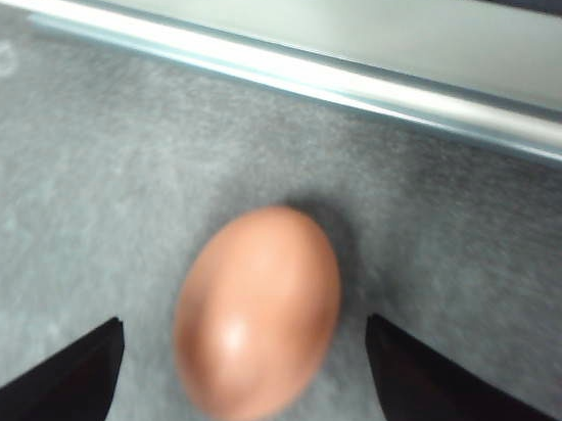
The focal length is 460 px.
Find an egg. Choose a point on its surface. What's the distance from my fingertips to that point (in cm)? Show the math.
Where the fingertips would meet: at (246, 330), depth ≈ 12.3 cm
Egg: at (259, 314), depth ≈ 11.8 cm
Ahead = object depth − fingertip depth = 11.8 − 12.3 = -0.5 cm
Right of the fingertips ≈ 0.3 cm
Down from the fingertips ≈ -0.5 cm
Straight-line distance = √(ahead² + right² + down²) = √((-0.5)² + 0.3² + (-0.5)²) = 0.8 cm
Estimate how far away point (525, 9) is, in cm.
9.0
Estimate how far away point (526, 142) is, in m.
0.121
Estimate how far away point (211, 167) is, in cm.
16.3
